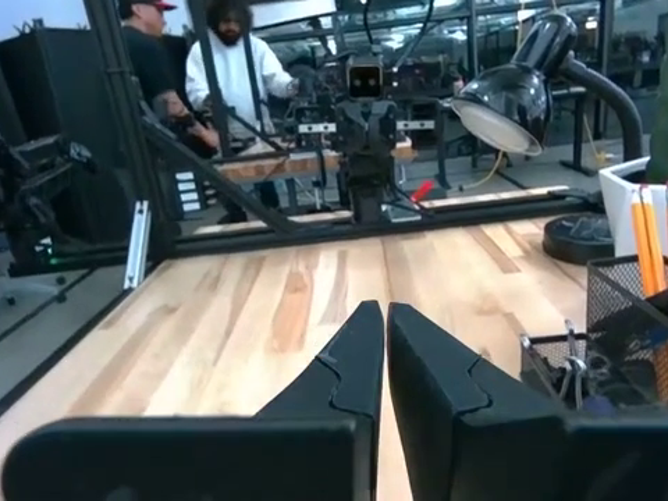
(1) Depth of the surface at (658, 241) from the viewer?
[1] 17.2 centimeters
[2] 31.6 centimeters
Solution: 2
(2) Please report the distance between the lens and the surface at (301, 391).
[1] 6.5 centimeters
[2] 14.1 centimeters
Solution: 1
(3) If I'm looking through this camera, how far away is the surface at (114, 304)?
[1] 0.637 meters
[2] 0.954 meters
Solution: 1
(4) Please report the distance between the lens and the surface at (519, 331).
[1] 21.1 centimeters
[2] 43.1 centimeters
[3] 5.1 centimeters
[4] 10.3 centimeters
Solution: 2
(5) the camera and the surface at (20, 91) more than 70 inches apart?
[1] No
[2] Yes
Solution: 2
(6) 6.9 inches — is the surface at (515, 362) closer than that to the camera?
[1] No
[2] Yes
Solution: 1
